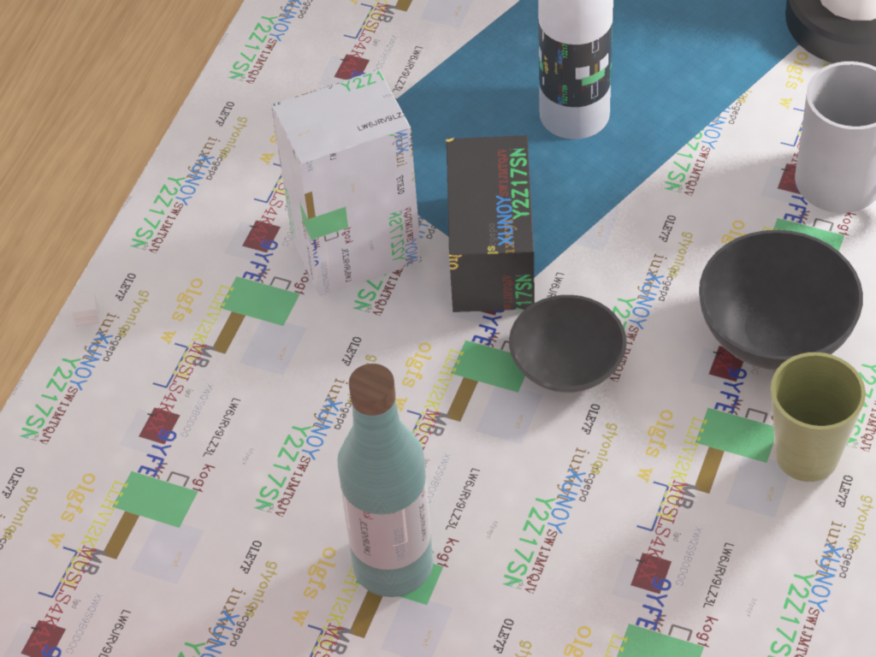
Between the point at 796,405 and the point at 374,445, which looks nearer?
the point at 374,445

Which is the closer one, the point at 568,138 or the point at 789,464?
the point at 789,464

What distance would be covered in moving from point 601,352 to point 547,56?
25.6 cm

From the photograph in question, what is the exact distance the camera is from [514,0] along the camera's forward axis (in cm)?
194.8

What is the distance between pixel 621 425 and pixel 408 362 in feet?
0.580

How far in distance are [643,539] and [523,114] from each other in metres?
0.432

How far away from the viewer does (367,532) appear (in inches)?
59.95

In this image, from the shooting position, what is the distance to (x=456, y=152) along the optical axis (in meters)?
1.744

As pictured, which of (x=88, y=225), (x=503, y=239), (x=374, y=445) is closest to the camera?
(x=374, y=445)

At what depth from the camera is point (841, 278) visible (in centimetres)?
170.3

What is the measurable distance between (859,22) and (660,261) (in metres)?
0.292

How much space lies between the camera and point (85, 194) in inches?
113.29

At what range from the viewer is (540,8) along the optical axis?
175.1cm

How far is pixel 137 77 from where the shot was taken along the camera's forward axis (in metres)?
3.000

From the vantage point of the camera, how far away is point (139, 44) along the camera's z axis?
3038 millimetres

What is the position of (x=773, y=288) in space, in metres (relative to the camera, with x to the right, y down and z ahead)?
(0.267, -0.032, 1.733)

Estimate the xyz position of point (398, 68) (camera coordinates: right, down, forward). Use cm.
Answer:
(-3.5, -22.8, 190.5)
